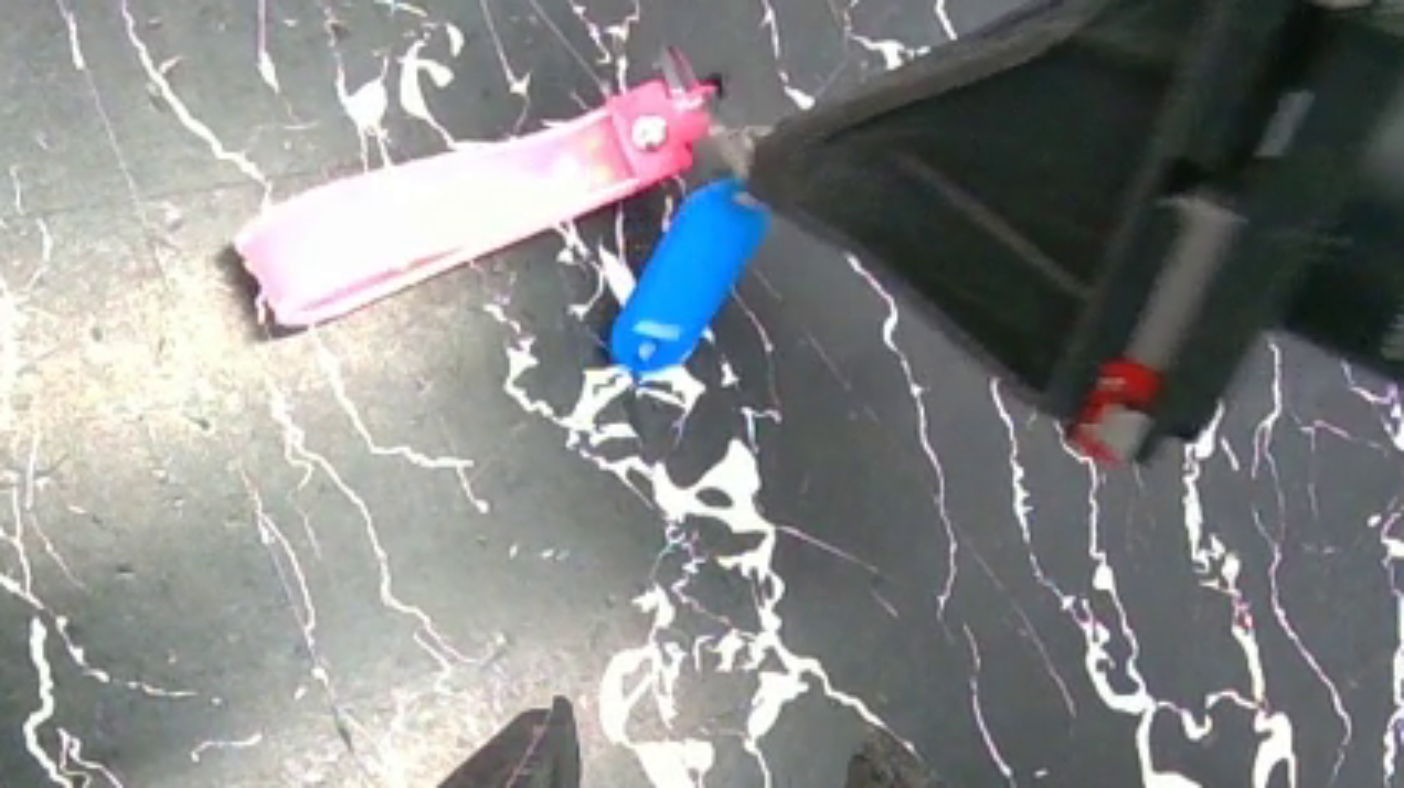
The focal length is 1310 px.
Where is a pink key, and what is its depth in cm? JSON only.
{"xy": [461, 233], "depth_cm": 26.9}
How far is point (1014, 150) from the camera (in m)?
0.21
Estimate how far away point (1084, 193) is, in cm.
20.9
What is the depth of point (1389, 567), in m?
0.43
